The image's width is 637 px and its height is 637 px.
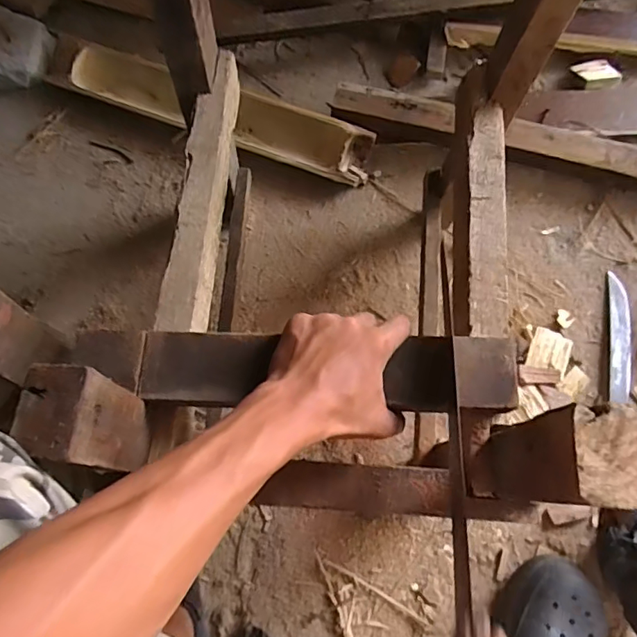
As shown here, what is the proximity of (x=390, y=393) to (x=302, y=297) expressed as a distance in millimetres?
356

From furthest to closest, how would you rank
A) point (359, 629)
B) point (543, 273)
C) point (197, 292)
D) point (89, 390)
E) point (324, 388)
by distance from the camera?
point (543, 273)
point (359, 629)
point (197, 292)
point (324, 388)
point (89, 390)

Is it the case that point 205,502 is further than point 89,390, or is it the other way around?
point 89,390

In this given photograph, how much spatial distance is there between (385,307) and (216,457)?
0.522 meters

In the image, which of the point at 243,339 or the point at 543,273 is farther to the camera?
the point at 543,273

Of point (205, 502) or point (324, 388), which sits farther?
point (324, 388)

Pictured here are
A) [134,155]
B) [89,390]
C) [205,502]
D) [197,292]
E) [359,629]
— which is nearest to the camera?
[205,502]

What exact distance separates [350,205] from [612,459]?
621mm

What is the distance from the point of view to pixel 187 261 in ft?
1.582

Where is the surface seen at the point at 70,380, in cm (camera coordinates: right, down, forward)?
(-14.8, 3.7, 30.5)

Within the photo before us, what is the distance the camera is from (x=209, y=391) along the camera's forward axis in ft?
1.385

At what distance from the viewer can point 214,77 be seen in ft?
1.850

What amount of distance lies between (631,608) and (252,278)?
657mm

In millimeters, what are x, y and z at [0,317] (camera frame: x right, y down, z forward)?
(-292, -1, 470)

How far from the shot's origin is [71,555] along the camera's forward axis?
21.4cm

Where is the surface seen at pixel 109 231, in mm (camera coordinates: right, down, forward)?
(-338, -141, 829)

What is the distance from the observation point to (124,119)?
892 mm

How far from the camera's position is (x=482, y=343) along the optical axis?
0.416 metres

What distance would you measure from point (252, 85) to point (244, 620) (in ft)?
2.789

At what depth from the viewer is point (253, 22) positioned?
34.48 inches

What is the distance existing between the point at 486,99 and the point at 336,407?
1.230 feet

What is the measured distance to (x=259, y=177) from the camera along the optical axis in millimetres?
861

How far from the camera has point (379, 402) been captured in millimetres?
386
